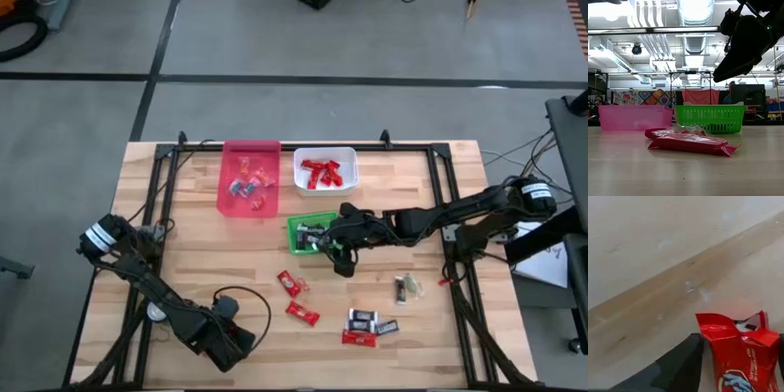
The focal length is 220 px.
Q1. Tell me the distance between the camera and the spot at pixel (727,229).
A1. 0.095 m

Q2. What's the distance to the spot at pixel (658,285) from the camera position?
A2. 0.102 m

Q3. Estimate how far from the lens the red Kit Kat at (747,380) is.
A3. 0.095 m

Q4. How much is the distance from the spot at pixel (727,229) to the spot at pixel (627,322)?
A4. 0.061 m

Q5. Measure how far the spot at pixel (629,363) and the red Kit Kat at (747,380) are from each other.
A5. 0.057 m

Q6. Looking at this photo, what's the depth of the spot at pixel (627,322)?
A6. 0.106 m

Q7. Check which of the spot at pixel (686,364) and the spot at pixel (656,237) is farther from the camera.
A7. the spot at pixel (656,237)

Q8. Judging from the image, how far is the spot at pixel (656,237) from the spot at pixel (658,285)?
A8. 0.020 m

